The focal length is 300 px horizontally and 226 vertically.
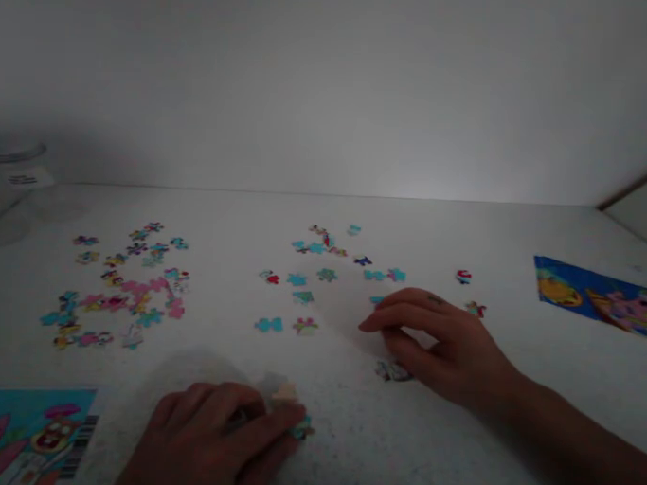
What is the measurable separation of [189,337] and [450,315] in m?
0.220

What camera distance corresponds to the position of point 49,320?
0.815 ft

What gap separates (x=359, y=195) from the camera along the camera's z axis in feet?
1.422

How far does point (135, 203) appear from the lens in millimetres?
371

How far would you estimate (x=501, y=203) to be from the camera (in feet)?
1.639

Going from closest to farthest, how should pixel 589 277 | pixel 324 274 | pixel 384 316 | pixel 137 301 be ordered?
pixel 384 316 < pixel 137 301 < pixel 324 274 < pixel 589 277

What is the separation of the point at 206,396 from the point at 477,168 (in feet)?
1.639

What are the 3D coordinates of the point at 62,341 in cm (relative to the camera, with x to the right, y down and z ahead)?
(-22.4, 11.3, 24.0)

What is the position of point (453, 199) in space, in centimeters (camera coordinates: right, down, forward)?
(19.8, -9.0, 47.5)

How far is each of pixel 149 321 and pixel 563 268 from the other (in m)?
0.503

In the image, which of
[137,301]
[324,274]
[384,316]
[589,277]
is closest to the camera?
[384,316]

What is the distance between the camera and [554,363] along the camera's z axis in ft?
1.095

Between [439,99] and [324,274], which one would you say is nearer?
[324,274]

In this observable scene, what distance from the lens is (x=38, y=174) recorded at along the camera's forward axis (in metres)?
0.269

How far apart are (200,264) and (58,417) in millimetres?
185

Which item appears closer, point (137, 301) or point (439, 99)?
point (137, 301)

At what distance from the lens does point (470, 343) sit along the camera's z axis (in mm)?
224

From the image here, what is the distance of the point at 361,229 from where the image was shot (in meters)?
0.414

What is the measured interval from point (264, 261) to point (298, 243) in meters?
0.056

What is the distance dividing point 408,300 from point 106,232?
349mm

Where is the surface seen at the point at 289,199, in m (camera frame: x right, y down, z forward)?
(-0.051, -0.084, 0.428)

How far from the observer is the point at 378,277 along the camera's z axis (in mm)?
357

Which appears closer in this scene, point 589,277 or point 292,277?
point 292,277
